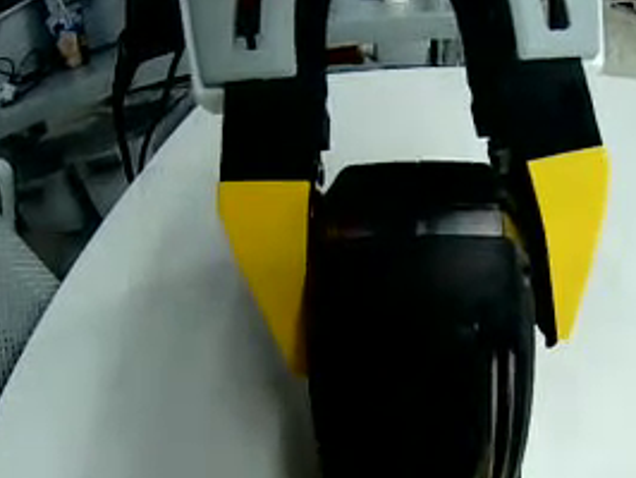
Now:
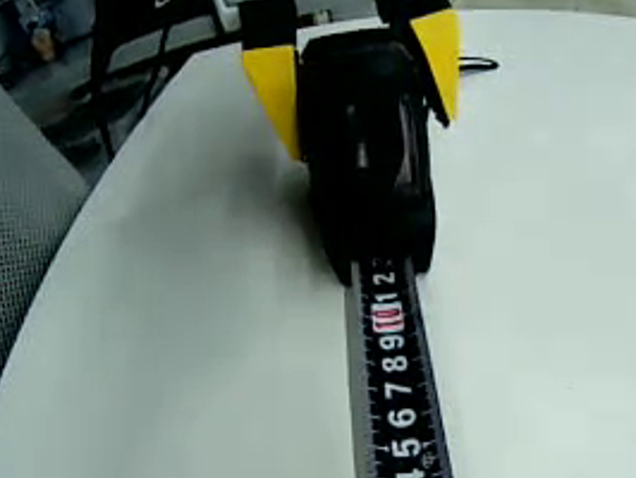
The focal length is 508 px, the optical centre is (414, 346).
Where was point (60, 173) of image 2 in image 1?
[16, 263]
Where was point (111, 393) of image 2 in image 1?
out of view
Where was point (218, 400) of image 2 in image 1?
out of view
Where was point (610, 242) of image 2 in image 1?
out of view
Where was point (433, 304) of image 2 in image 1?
out of view
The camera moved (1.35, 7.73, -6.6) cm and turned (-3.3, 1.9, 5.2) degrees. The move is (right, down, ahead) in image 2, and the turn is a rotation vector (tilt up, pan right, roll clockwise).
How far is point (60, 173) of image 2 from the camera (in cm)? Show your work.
Match in image 1: (16, 263)
Lens distortion: too large to triangulate
Depth by eye: about 25.7 cm
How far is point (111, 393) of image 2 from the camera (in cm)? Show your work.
Match in image 1: out of view, so can't triangulate
Depth by eye: about 17.1 cm
